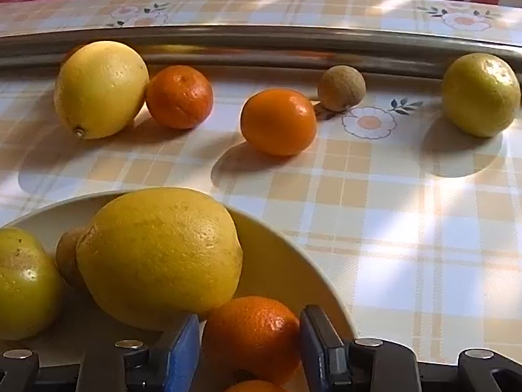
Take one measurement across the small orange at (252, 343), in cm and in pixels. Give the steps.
Real span ≈ 2.4 cm
Edges: (246, 376), (261, 296)
Apparent span = √((261 − 246)² + (376 − 296)²) = 81 px
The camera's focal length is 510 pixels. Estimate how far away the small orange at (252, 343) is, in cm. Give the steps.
Depth = focal length × real span / apparent span = 510 × 2.4 / 81 = 15.1 cm
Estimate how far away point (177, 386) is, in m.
0.103
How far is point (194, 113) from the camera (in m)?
0.283
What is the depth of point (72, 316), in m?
0.206
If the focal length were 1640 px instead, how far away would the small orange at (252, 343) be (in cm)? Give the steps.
Depth = focal length × real span / apparent span = 1640 × 2.4 / 81 = 48.6 cm
